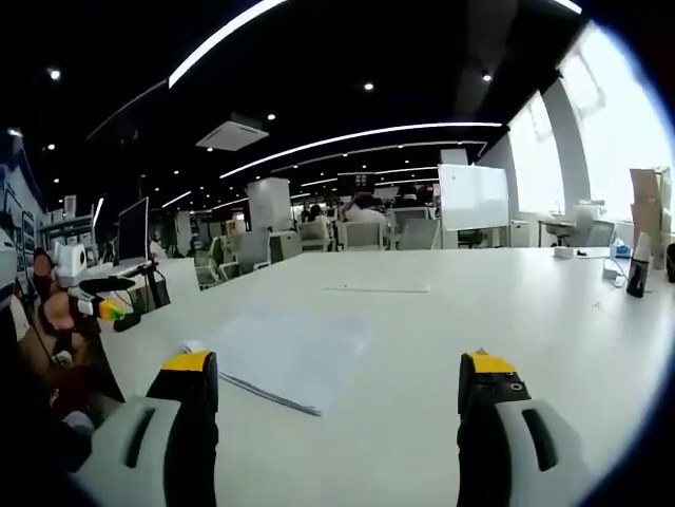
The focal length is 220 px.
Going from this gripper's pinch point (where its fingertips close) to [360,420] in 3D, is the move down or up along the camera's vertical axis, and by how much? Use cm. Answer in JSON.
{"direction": "down", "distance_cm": 11.8}

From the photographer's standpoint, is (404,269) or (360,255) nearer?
(404,269)

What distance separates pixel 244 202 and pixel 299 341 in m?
5.57

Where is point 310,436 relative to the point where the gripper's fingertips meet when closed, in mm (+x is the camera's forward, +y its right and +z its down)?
(42, -39, 127)

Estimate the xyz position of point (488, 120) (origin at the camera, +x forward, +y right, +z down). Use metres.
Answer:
(2.905, 2.879, -2.592)

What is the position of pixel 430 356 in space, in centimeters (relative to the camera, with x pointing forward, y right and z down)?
(28.0, 13.5, 14.5)

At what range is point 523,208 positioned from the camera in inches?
118.40

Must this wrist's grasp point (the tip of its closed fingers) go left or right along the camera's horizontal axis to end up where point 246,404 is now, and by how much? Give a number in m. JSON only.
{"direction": "left", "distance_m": 0.125}

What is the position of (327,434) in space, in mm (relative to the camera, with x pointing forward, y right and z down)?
(172, -11, 180)

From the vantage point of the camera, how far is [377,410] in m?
0.20

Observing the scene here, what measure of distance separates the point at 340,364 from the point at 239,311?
34.6 cm

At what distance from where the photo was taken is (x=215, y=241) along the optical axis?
2432mm

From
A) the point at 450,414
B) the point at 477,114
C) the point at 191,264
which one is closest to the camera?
the point at 450,414

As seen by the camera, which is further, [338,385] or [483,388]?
[338,385]

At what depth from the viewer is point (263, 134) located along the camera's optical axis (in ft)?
10.06

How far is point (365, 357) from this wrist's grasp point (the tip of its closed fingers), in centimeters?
20.3

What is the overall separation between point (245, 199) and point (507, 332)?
5.79 m

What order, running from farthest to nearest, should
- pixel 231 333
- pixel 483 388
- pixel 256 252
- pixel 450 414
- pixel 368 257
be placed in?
pixel 256 252 → pixel 368 257 → pixel 231 333 → pixel 450 414 → pixel 483 388

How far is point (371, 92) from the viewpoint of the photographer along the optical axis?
2.66 meters

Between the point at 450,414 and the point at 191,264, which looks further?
the point at 191,264

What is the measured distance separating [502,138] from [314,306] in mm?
5313

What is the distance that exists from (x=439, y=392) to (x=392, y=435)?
0.270ft

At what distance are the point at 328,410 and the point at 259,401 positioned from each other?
0.287 ft

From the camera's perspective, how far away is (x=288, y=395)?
0.23m

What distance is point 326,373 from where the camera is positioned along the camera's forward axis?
275 millimetres

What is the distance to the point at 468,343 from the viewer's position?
0.938 ft

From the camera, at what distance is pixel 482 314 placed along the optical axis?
364mm
